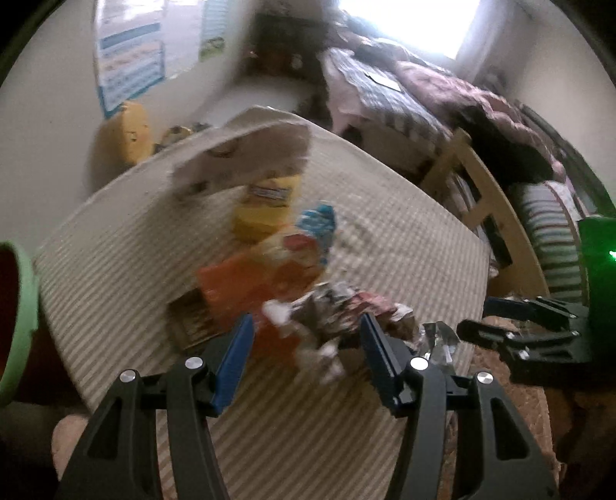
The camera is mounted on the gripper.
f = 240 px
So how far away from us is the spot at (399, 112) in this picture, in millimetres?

490 millimetres

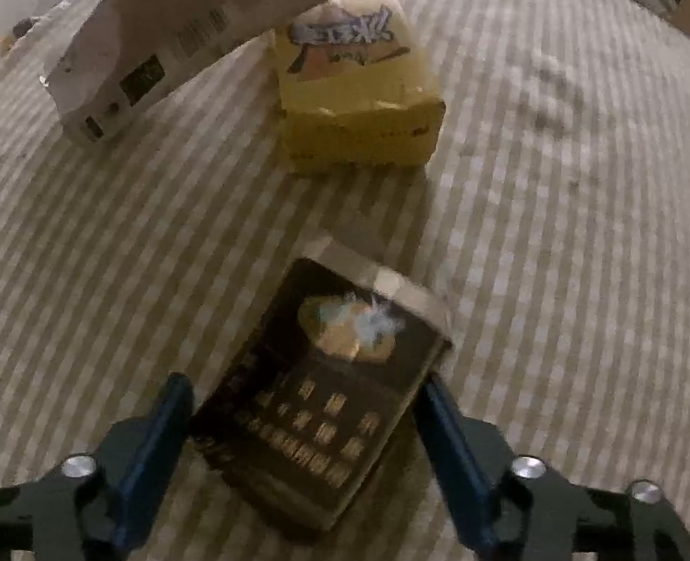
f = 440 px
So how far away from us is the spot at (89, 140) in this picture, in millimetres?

155 millimetres

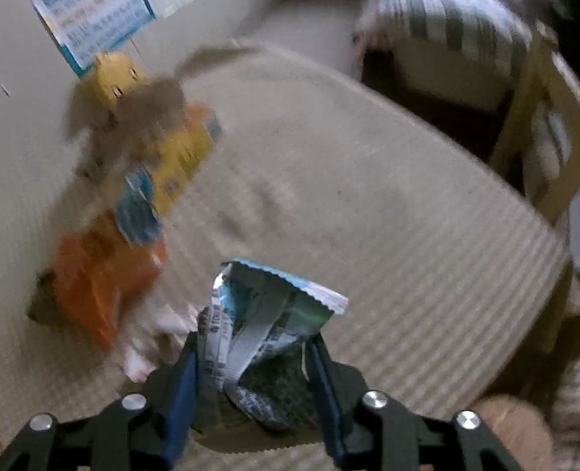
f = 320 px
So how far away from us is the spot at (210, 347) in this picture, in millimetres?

100 millimetres

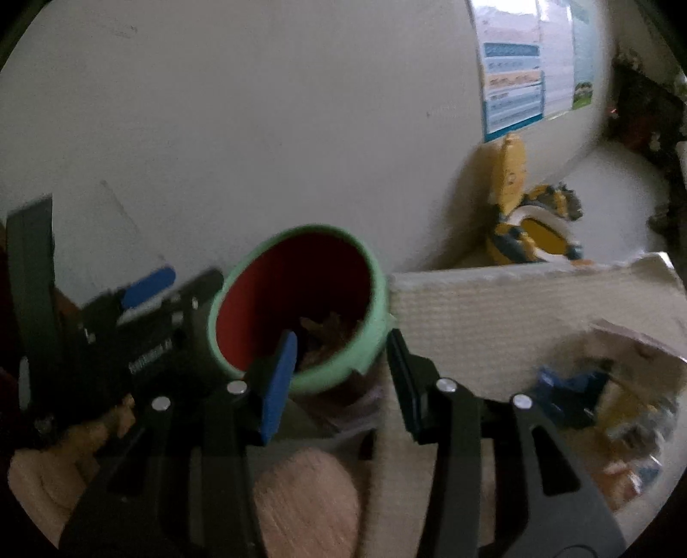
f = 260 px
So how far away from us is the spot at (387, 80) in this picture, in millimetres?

381 millimetres

